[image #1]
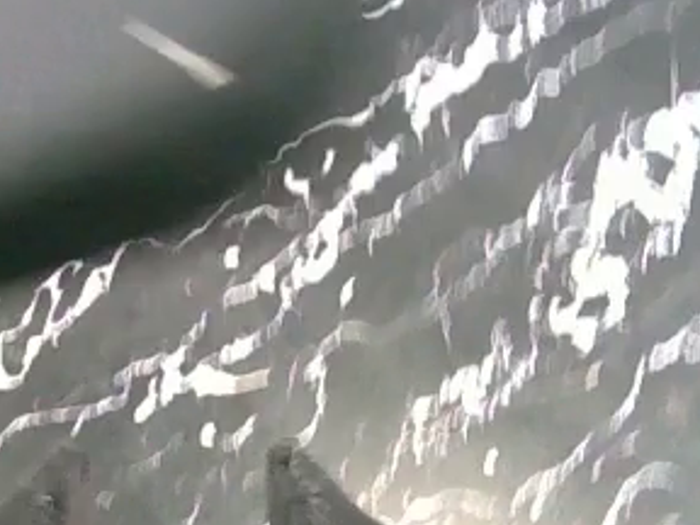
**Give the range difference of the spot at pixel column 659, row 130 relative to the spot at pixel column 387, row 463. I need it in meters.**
0.071

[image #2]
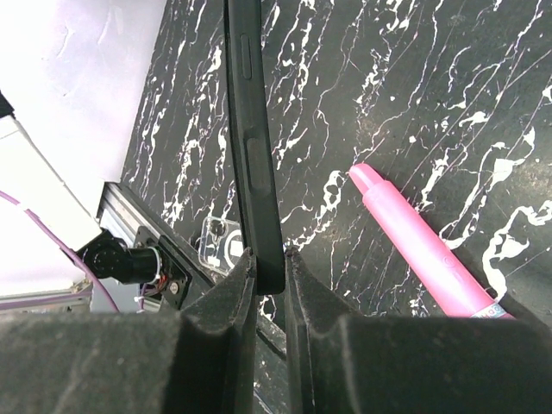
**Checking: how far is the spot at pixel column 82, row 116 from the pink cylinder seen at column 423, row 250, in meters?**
0.722

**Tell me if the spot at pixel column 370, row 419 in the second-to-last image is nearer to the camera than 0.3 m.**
Nope

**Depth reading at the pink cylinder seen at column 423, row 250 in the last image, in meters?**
0.273

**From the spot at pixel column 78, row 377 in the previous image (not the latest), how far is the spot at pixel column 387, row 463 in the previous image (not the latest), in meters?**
0.152

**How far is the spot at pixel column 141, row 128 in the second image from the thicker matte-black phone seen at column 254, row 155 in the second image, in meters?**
0.658

